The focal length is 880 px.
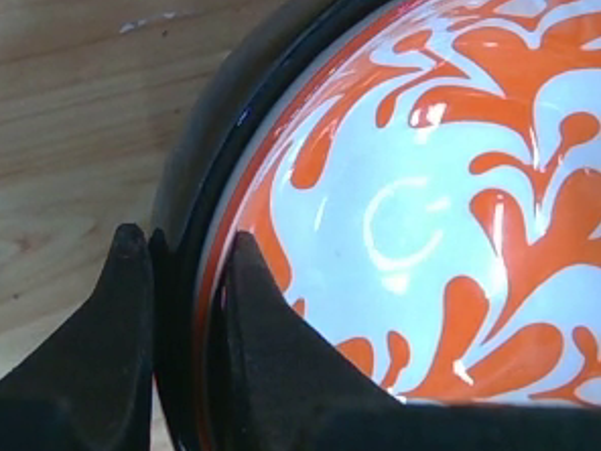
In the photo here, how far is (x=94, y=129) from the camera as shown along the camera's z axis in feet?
0.580

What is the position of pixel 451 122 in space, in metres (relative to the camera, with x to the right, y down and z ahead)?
(0.029, -0.021, 0.177)

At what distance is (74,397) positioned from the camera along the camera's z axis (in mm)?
81

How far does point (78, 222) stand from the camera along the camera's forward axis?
0.591 feet

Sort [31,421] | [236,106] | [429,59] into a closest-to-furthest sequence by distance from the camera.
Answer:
1. [31,421]
2. [236,106]
3. [429,59]

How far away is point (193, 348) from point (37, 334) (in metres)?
0.073

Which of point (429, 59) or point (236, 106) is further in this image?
point (429, 59)

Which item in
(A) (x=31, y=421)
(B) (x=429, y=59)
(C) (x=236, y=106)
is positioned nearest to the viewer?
(A) (x=31, y=421)

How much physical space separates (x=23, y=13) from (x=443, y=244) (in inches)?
3.84

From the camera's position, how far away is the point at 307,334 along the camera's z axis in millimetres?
102

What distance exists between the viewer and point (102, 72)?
174mm

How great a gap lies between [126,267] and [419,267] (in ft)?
0.262

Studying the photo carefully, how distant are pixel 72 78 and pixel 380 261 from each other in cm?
7.3

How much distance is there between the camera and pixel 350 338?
18.3 cm

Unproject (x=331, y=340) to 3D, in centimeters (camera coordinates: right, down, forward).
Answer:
(0.6, 2.3, 18.1)

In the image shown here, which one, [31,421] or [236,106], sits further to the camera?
[236,106]

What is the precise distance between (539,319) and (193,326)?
0.096m

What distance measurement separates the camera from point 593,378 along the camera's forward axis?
18.9cm

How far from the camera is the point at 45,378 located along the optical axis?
0.085 m

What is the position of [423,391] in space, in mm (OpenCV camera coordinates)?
(24, 34, 189)

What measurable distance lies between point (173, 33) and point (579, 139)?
8.4cm

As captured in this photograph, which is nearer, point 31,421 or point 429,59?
point 31,421

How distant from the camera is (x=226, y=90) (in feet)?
0.414
